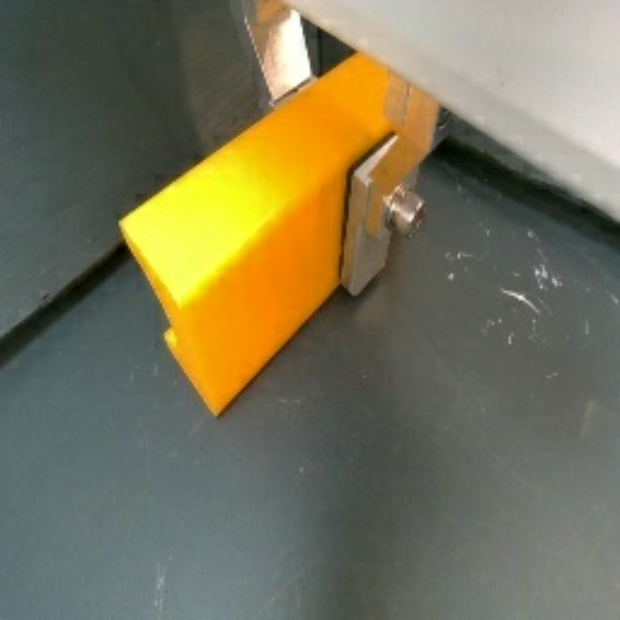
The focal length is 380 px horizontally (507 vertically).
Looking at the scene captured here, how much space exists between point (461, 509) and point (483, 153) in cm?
11.8

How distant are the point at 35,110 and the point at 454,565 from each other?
18.0 centimetres

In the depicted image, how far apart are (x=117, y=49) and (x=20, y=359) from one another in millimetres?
99

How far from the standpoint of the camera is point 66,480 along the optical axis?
11.6cm

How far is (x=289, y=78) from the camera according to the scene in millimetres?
138

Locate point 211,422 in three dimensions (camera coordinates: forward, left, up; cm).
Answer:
(12.3, 3.0, -2.7)

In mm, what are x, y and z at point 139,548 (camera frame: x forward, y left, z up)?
(106, 46, -50)

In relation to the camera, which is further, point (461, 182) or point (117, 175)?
point (461, 182)

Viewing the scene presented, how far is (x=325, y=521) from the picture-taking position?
10.7cm

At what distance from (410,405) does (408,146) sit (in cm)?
6.2

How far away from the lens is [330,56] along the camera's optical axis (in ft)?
0.686

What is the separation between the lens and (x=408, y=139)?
117mm

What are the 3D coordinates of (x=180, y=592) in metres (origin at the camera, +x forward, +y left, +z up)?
(0.100, 0.033, -0.056)

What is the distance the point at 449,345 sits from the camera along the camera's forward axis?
13.4 centimetres

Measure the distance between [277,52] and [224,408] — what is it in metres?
0.093

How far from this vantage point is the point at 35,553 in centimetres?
10.6

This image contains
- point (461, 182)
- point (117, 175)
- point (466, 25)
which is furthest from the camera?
point (461, 182)

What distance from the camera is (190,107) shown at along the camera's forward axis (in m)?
0.170

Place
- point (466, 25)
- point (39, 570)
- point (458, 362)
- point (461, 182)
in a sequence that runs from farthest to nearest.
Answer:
1. point (461, 182)
2. point (458, 362)
3. point (39, 570)
4. point (466, 25)

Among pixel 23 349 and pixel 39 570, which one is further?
pixel 23 349

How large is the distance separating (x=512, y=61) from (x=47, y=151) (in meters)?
0.153

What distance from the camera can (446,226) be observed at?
0.531 feet

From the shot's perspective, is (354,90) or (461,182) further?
(461,182)
